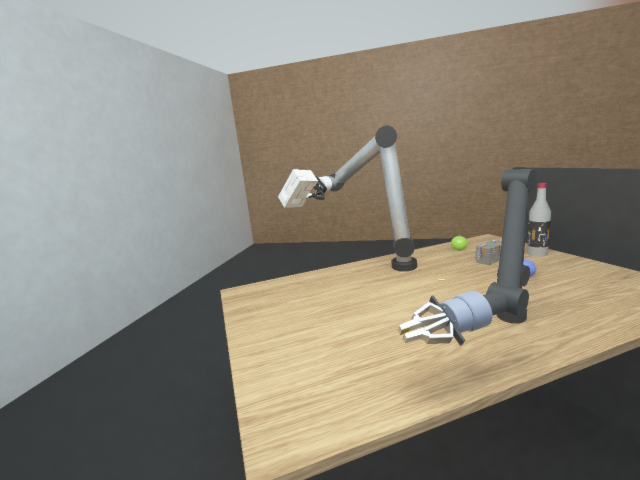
| nearest to cam (the surface at column 489, row 304|the box at column 297, row 188) | the surface at column 489, row 304 |
| depth at the surface at column 389, row 170 | 4 feet |
| d(the bottle at column 539, row 225, the box at column 297, row 188) | 3 feet |
| the surface at column 550, row 371 vs the bottle at column 539, row 225 farther | the bottle at column 539, row 225 |
